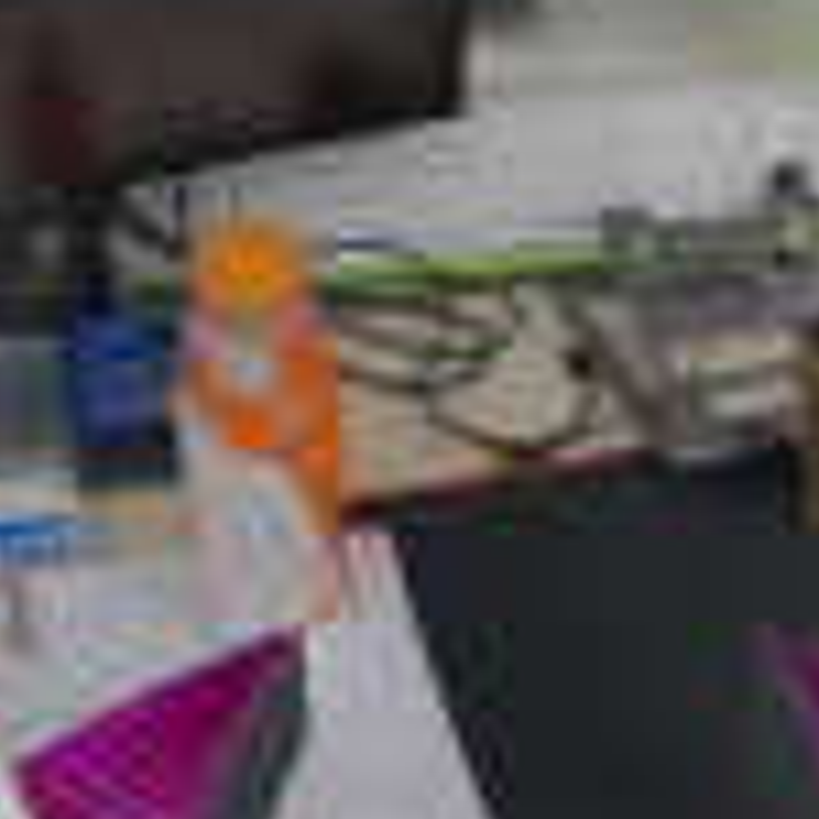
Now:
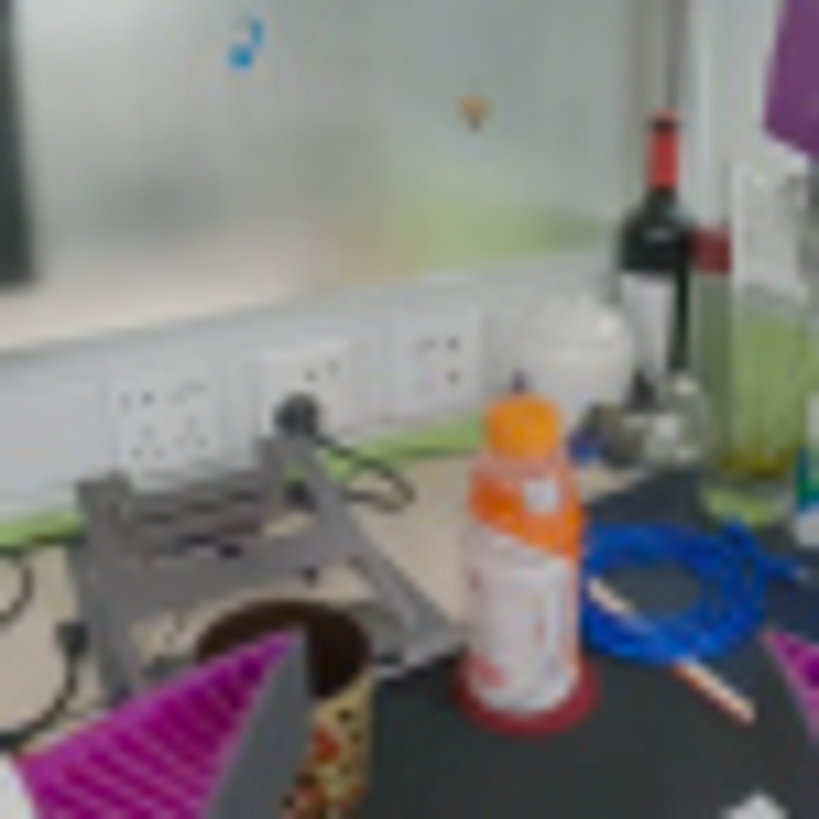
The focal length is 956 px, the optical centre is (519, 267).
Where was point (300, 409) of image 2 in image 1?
[792, 172]
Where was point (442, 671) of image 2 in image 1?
out of view
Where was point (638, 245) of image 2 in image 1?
out of view
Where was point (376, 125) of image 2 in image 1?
out of view
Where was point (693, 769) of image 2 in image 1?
out of view
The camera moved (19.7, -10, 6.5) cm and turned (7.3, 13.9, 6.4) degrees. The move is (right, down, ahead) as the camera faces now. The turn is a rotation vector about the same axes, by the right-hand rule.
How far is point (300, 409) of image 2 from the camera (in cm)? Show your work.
Match in image 1: (792, 172)
Lens distortion: too large to triangulate
Depth by eye ≈ 71.2 cm
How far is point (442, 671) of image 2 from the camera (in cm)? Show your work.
Match in image 1: out of view, so can't triangulate
Depth by eye ≈ 55.4 cm
